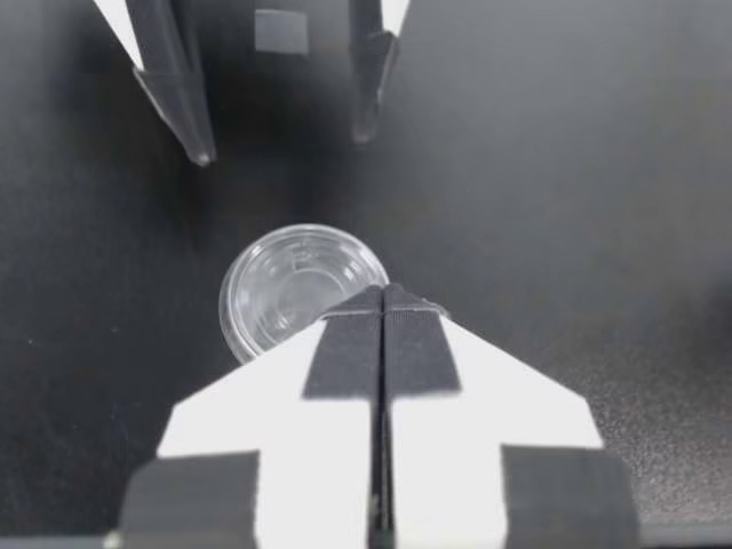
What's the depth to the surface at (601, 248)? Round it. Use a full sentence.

The range from the camera to the surface at (601, 248) is 24 centimetres.

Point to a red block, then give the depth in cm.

This photo doesn't show any red block.

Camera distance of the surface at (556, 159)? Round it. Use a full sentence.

Relative to the camera, the surface at (556, 159) sits at a depth of 25 centimetres.

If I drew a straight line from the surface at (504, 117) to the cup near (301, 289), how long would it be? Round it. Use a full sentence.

distance from the surface at (504, 117) to the cup near (301, 289) is roughly 10 centimetres

